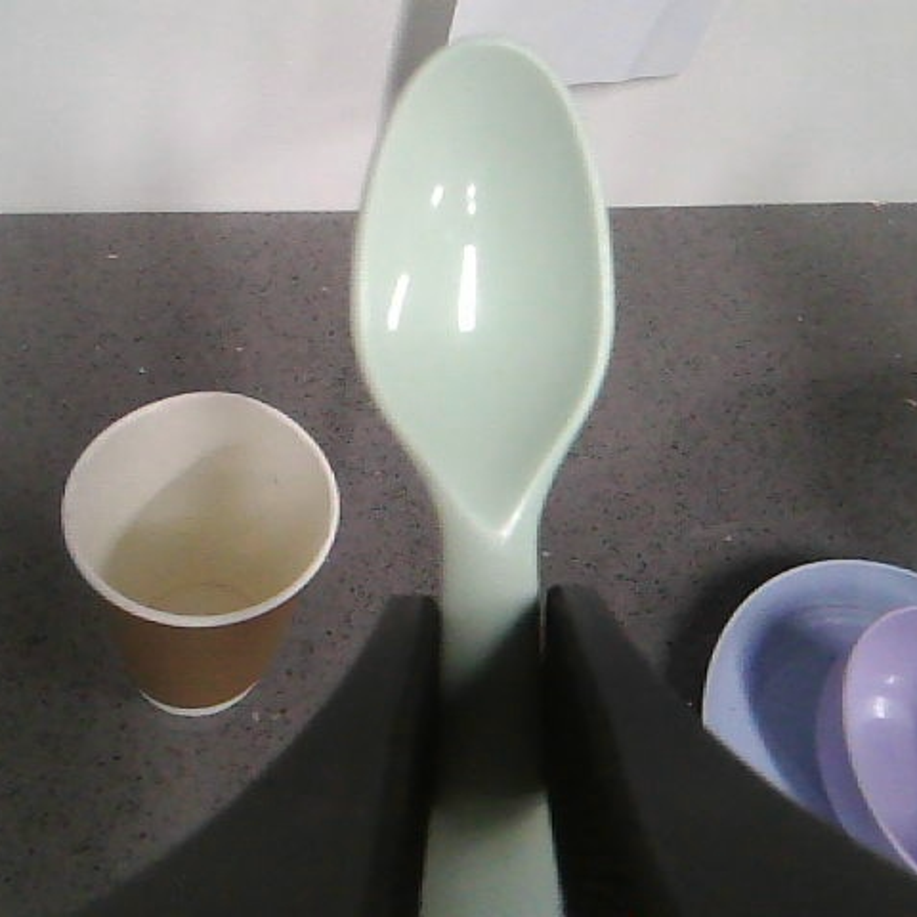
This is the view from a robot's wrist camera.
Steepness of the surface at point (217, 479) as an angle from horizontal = 80°
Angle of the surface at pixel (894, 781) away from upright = 87°
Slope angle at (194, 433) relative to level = 76°
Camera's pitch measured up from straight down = 36°
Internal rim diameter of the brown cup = 3 in
